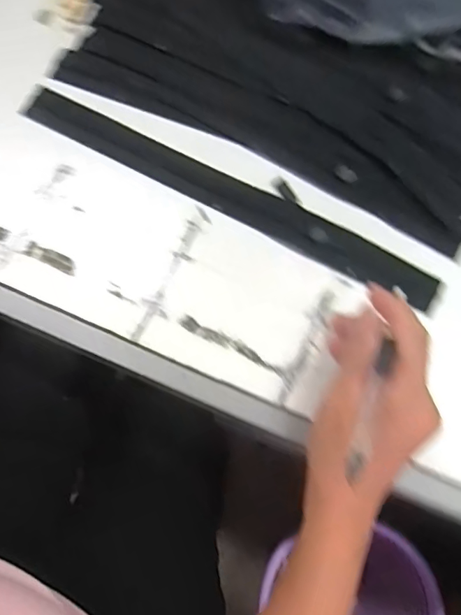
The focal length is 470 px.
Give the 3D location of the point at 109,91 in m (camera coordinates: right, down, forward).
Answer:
(-0.098, -0.175, 0.382)

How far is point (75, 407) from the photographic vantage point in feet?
1.553

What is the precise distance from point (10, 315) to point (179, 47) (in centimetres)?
25.5

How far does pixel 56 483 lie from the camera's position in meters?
0.471

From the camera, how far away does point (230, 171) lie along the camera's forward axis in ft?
1.217

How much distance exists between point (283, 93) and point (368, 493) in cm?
30.5

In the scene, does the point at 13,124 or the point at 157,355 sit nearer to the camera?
the point at 157,355

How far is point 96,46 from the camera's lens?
0.393 m

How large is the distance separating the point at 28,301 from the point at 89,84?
18.2 centimetres

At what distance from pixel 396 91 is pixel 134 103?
0.211m

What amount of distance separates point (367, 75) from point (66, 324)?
0.304 metres

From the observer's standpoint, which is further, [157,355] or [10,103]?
[10,103]

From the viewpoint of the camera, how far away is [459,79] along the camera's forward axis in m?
0.396

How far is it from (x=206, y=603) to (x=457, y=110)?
510 mm

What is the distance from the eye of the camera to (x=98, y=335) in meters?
0.344

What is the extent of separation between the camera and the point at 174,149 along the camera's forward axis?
37.4 centimetres

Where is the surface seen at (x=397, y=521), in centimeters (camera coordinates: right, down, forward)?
(29.0, 37.1, 81.3)

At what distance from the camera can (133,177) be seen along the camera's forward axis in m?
0.365

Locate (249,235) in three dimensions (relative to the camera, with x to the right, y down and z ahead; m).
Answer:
(0.015, -0.055, 0.359)

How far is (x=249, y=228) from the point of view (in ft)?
1.182
